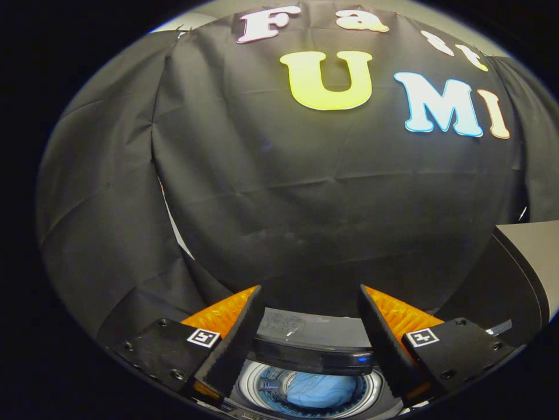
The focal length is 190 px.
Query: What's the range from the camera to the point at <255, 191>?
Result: approx. 0.62 m
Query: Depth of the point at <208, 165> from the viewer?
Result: approx. 0.58 m
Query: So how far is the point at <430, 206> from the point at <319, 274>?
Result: approx. 0.56 m
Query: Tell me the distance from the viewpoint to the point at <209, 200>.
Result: approx. 0.62 m
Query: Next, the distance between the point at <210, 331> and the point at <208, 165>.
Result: approx. 0.59 m
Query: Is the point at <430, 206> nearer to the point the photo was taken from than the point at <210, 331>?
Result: no
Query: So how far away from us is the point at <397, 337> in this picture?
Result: approx. 0.06 m
